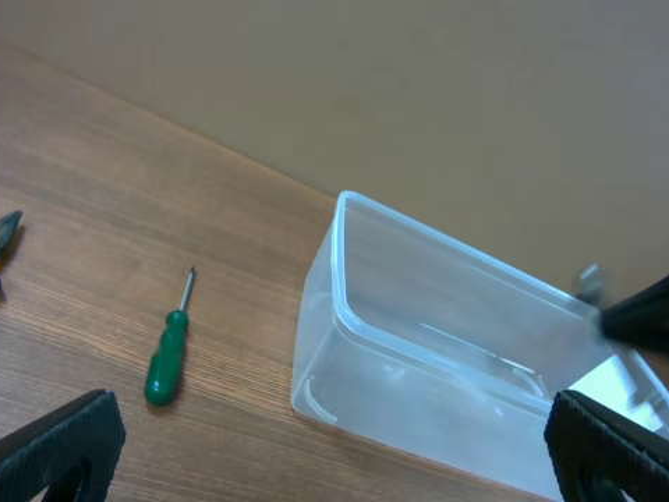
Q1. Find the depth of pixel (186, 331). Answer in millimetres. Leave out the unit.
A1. 311

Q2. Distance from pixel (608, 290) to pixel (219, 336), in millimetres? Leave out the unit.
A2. 642

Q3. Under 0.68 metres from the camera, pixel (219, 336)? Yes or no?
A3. Yes

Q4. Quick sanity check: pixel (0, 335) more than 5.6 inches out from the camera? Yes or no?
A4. Yes

